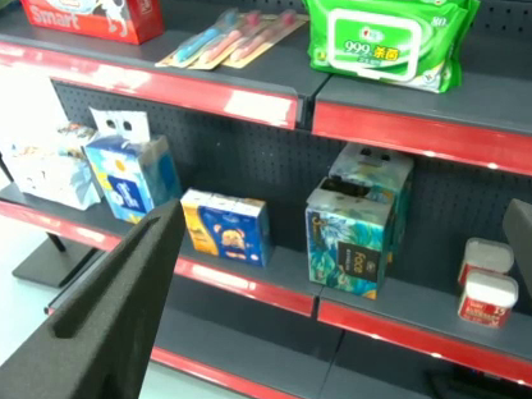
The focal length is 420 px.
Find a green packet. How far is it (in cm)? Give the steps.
Position in the image: (385, 36)
Endpoints: (311, 42), (461, 42)
Size in the image = 461 - 311 = 150 px
True size ≈ 18.2 cm
Depth = focal length * true size / size in the image = 420 * 18.2 / 150 = 51.0 cm
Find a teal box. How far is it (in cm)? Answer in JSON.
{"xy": [132, 165], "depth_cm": 78.3}
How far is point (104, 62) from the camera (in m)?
0.589
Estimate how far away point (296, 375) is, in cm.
103.5
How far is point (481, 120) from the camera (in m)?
0.458
